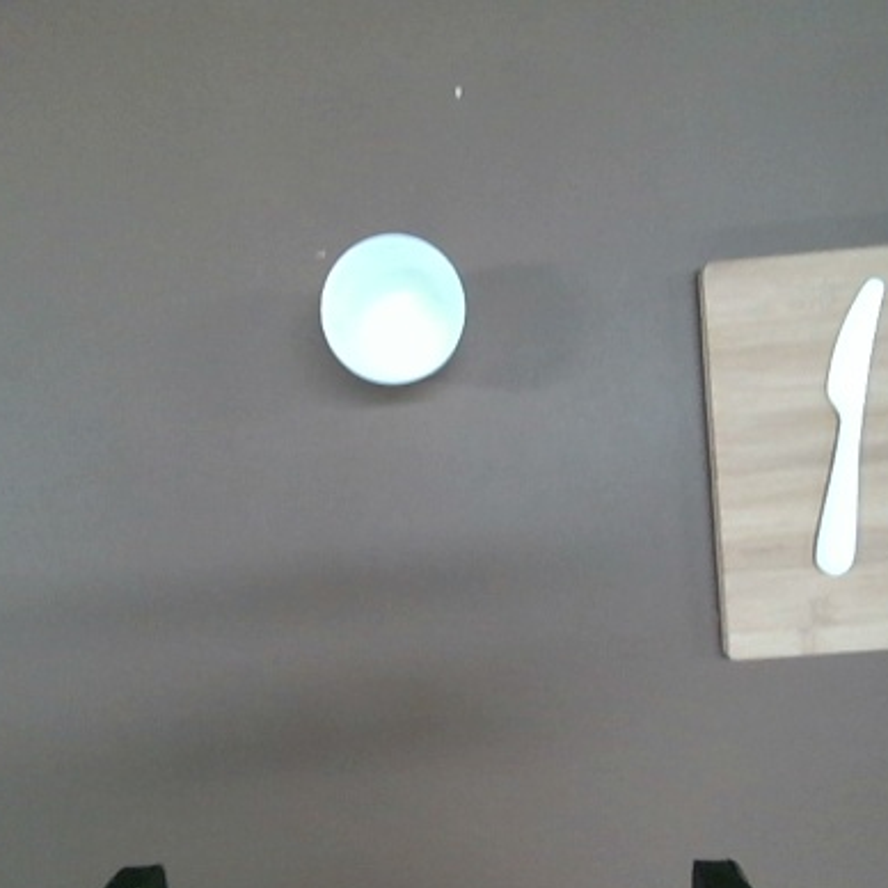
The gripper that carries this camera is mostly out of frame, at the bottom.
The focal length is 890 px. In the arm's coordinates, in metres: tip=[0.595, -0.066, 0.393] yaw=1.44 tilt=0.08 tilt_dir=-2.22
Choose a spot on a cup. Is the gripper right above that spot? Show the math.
Cup: pixel (394, 307)
Going straight down, the gripper lands at: (507, 599)
Error right in the picture ≈ -0.059 m
Error up in the picture ≈ 0.170 m
Picture right, in the arm's axes = (cos(yaw), sin(yaw)) = (cos(1.44), sin(1.44)) = (0.130, 0.991)
Picture up, in the arm's axes = (-sin(yaw), cos(yaw)) = (-0.991, 0.130)
Move = error right × picture right + error up × picture up = -0.059 × (0.130, 0.991) + 0.170 × (-0.991, 0.130) = (-0.176, -0.036) m
New position = tip + move = (0.595, -0.066) + (-0.176, -0.036) = (0.419, -0.102) m
Distance to move = √((-0.176)² + (-0.036)²) = 0.180 m
Lined up (within 0.02 m)? 0.180 ≥ 0.02, so no
